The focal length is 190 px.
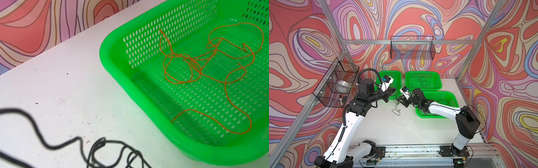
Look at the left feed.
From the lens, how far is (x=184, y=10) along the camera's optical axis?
41.7 centimetres

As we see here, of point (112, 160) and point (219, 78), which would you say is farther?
point (219, 78)

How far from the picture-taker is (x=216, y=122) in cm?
32.8

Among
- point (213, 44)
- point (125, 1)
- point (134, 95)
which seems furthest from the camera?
point (125, 1)

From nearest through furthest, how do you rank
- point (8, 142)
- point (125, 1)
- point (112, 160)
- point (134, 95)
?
1. point (134, 95)
2. point (112, 160)
3. point (8, 142)
4. point (125, 1)

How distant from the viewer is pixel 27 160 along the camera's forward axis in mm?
307

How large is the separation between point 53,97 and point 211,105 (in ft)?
1.005

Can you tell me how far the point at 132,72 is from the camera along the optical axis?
39.9cm

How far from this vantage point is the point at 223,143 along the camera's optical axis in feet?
1.004

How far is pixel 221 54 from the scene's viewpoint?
41.9 cm

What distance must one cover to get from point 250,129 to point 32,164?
34.6 cm

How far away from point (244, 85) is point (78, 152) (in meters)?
0.306

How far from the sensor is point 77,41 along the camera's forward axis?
51.0 cm

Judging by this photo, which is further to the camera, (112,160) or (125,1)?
(125,1)

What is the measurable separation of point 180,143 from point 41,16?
0.493 metres

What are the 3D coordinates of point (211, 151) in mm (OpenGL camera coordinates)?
(73, -62, -207)

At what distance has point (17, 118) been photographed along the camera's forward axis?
0.363 m

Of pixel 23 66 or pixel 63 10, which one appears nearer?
pixel 23 66

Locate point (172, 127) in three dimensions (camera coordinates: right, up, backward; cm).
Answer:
(3.9, -4.6, -22.5)

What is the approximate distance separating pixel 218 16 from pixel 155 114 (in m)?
0.345

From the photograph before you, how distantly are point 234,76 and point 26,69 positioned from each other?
46.8cm

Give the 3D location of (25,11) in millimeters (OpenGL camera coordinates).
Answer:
(-299, 188, -473)

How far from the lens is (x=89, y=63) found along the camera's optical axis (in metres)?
0.449
